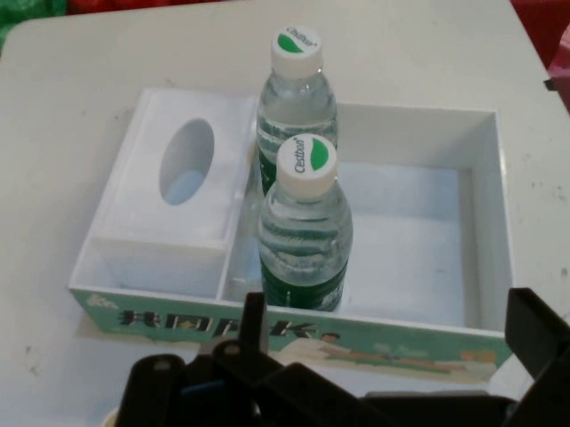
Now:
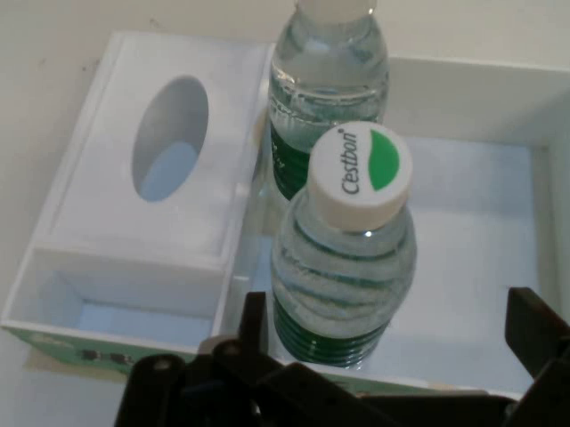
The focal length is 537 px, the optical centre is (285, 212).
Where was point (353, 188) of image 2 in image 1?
[301, 169]
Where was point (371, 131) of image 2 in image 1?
[313, 138]
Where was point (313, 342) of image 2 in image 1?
[288, 292]
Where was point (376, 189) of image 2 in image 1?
[314, 169]
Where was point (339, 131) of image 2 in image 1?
[294, 139]
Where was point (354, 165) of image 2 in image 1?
[302, 157]
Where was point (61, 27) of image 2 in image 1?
[96, 86]
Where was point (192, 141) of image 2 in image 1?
[201, 169]
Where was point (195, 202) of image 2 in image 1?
[205, 204]
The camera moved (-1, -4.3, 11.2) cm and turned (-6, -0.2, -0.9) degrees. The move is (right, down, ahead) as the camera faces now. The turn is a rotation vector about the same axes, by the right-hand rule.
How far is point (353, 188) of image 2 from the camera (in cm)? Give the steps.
Match in image 1: (301, 169)
Lens distortion: small
With the camera's turn undone = (301, 169) rotated by (6, 0.2, 0.9) degrees = (304, 112)
Disparity in y = 112 − 188 = -76 px
Pixels from centre = 112 − 212 = -100 px
Depth = (focal length × move down − pixels from centre × move ahead) ÷ disparity = (537 × (-4.3) − (-100) × 11.2) ÷ (-76) = (-2309.1 − (-1120)) ÷ (-76) = -1189.1 ÷ (-76) = 15.6 cm
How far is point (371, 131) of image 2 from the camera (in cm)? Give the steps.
Match in image 1: (313, 138)
Lens distortion: small
With the camera's turn undone = (313, 138) rotated by (6, 0.2, 0.9) degrees = (317, 80)
Disparity in x = 317 − 371 = -54 px
Pixels from centre = 317 − 285 = 32 px
Depth = (focal length × move right − pixels from centre × move ahead) ÷ disparity = (537 × (-1) − 32 × 11.2) ÷ (-54) = (-537 − 358.4) ÷ (-54) = -895.4 ÷ (-54) = 16.6 cm
